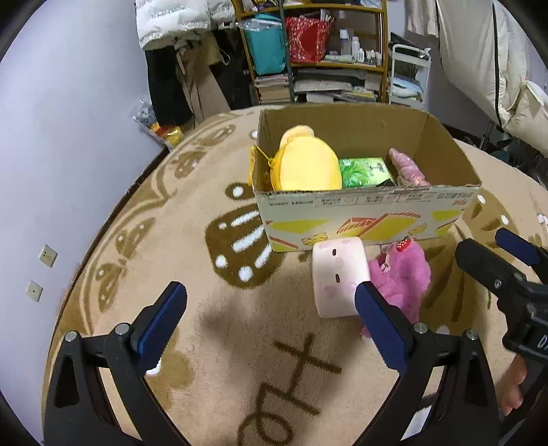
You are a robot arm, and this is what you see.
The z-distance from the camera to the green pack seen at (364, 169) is 26.0 cm.
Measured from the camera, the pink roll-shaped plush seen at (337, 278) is 17.3 cm away.
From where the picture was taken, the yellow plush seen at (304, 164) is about 19.4 cm away.
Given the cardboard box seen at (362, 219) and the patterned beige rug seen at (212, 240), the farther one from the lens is the patterned beige rug.
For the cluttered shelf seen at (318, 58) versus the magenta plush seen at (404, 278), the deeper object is the cluttered shelf.
